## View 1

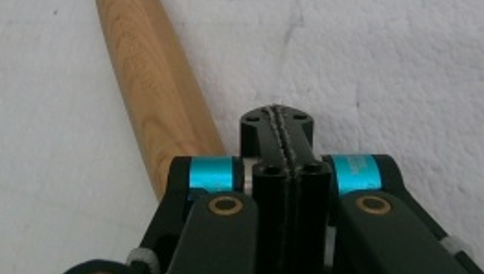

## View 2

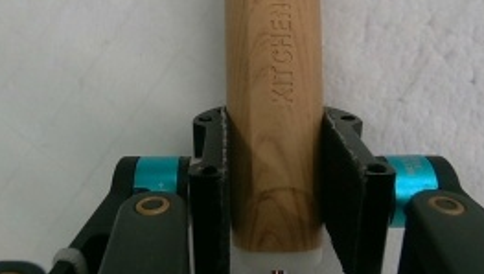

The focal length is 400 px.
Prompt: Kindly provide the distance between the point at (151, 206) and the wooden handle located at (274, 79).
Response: Approx. 0.038 metres

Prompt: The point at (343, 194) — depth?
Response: Approx. 0.078 metres

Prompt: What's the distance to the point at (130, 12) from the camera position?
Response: Approx. 0.119 metres

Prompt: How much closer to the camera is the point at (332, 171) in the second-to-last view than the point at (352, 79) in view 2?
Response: 0.034 metres

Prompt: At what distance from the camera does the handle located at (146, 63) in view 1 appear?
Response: Approx. 0.127 metres

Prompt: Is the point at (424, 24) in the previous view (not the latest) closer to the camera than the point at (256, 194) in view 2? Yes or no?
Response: No

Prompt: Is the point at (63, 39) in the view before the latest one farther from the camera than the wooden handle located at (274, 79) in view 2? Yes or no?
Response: Yes

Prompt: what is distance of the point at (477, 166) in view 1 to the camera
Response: Approx. 0.094 metres

